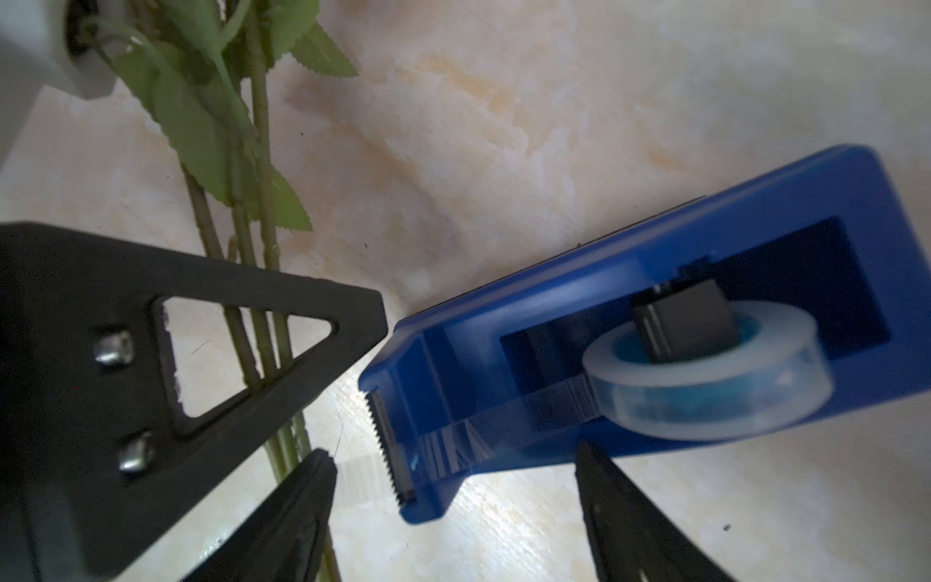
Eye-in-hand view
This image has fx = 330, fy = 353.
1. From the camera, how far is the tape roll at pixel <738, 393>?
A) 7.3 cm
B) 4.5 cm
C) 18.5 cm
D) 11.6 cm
A
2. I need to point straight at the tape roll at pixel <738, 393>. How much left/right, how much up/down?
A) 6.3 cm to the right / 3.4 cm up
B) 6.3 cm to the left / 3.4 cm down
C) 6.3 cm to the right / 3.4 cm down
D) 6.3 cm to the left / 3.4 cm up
A
